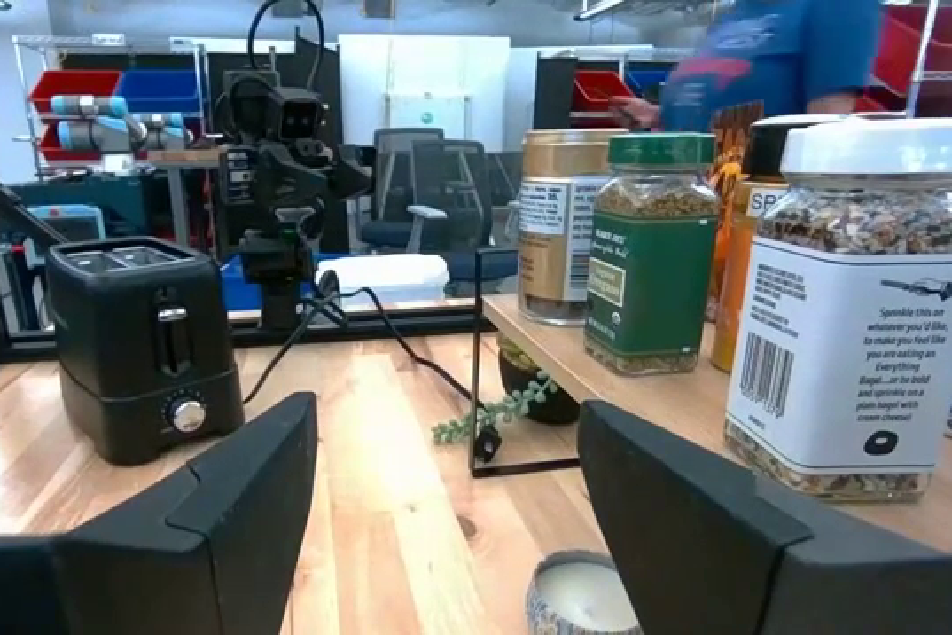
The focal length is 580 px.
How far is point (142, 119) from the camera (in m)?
2.839
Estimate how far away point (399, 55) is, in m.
4.587
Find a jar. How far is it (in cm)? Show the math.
Position in the image: (656, 201)
Edge pixels: (639, 373), (664, 133)
Apparent span = √((664 - 639)² + (373 - 133)²) = 241 px
Real span ≈ 10.5 cm
Distance = focal length · real span / apparent span = 580 · 10.5 / 241 = 25.3 cm
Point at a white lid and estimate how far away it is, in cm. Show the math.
Position in the image: (850, 148)
Edge pixels: (872, 121), (872, 172)
Apparent span = 172 - 121 = 51 px
Real span ≈ 1.3 cm
Distance = focal length · real span / apparent span = 580 · 1.3 / 51 = 14.8 cm
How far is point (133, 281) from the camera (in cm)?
45.5
